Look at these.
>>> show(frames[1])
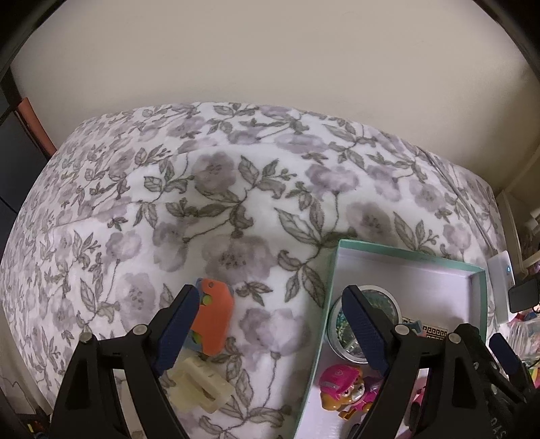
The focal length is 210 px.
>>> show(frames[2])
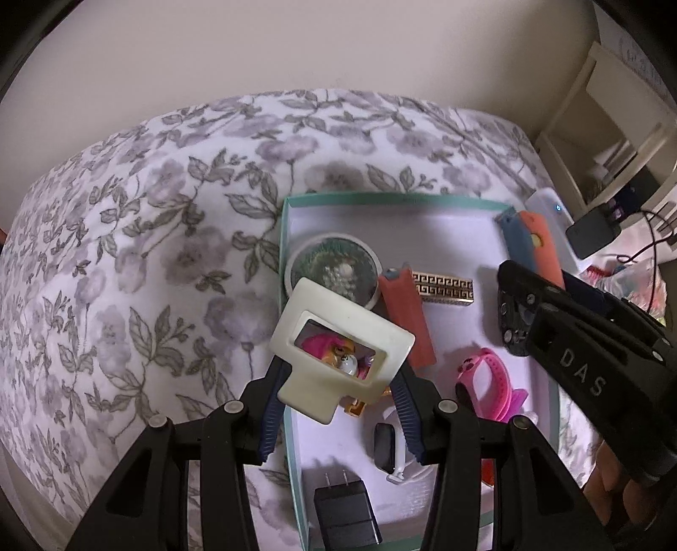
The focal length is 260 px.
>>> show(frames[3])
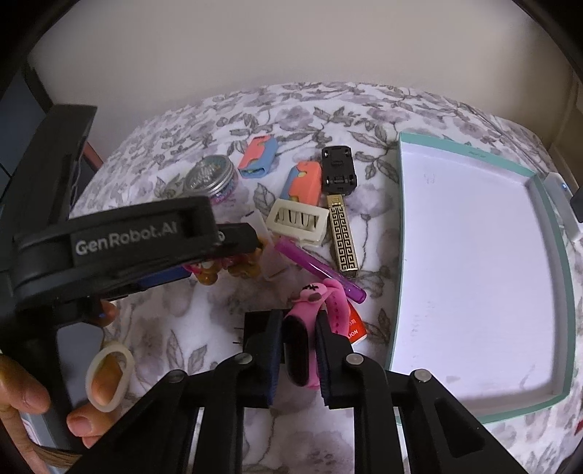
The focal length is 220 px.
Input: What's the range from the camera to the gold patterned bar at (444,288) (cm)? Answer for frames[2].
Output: 19.7 centimetres
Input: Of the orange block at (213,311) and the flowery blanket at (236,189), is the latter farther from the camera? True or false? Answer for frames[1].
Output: true
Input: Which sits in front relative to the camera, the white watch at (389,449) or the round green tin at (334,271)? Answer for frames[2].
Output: the white watch
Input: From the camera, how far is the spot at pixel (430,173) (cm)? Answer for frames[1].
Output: 26.3 centimetres
